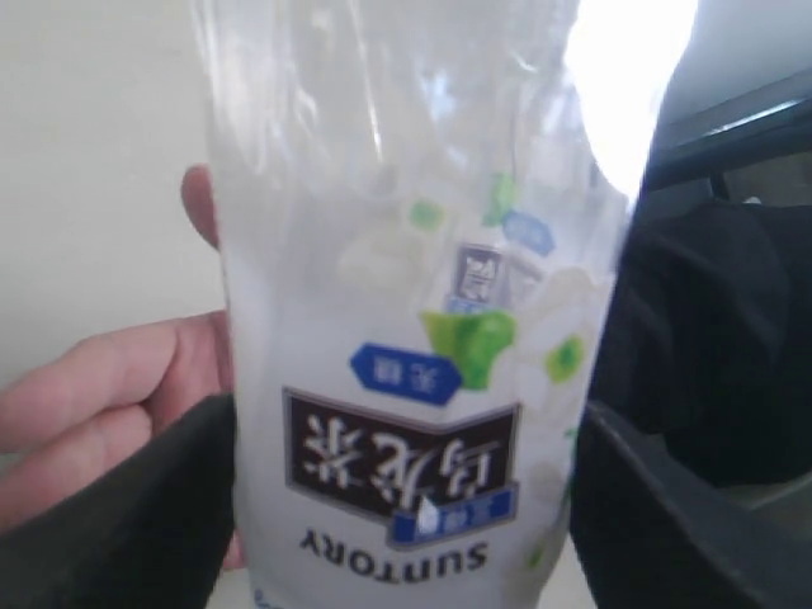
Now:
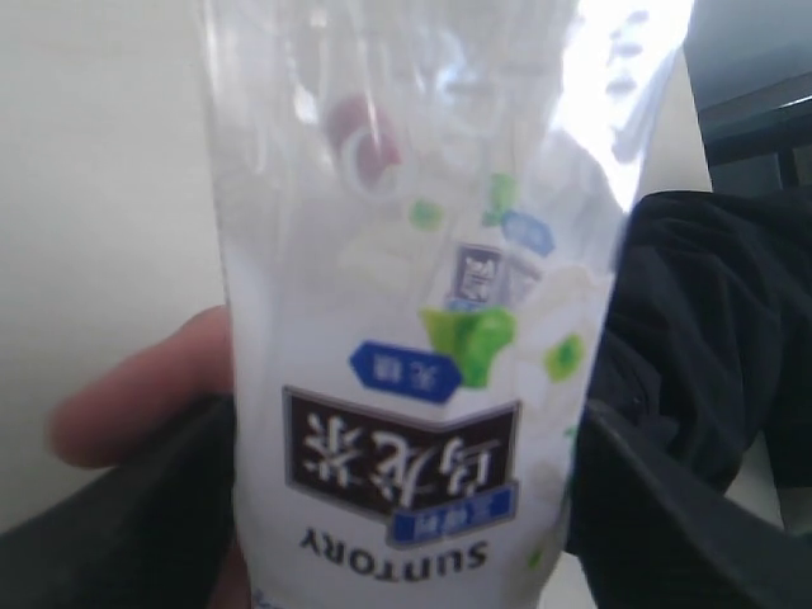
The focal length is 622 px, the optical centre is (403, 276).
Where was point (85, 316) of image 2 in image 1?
[0, 363]
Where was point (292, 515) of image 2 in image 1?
moved
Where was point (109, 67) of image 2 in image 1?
[21, 154]
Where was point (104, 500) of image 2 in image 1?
on the gripper
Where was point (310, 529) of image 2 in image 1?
moved
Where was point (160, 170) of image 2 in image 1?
[67, 237]
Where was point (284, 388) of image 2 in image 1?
moved
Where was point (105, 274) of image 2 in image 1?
[17, 327]
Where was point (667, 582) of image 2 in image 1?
on the gripper
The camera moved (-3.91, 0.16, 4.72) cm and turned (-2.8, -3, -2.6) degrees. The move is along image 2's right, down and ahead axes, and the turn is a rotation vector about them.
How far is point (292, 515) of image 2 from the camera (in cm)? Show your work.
In image 1: it moved, so can't triangulate
Depth by eye ~ 8.3 cm
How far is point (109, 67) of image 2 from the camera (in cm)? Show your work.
In image 1: (21, 154)
Lens distortion: small
Without the rotation = (21, 154) rotated by (2.8, 3, 2.6) degrees = (67, 110)
Disparity in y = 110 - 67 = 43 px
Pixels from centre = 110 - 276 = -166 px
Depth = (focal length * move down - pixels from centre * move ahead) / disparity = (622 * 0.16 - (-166) * 4.72) / 43 = (99.52 - (-783.52)) / 43 = 883.04 / 43 = 20.5 cm
